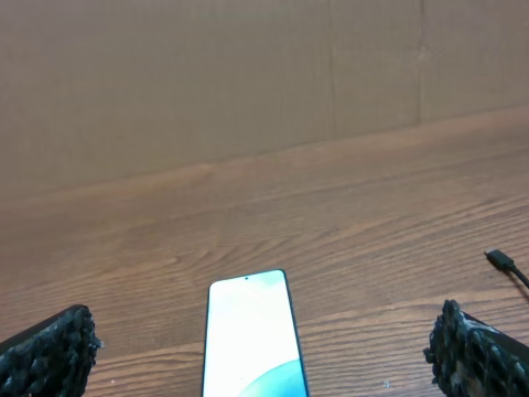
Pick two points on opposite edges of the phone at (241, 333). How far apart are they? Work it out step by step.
Real span ≈ 7.5 cm
Edge pixels: (206, 333), (297, 333)
Span in the image = 297 - 206 = 91 px
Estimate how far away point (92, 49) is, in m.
0.53
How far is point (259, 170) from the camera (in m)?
0.56
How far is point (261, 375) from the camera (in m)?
0.25
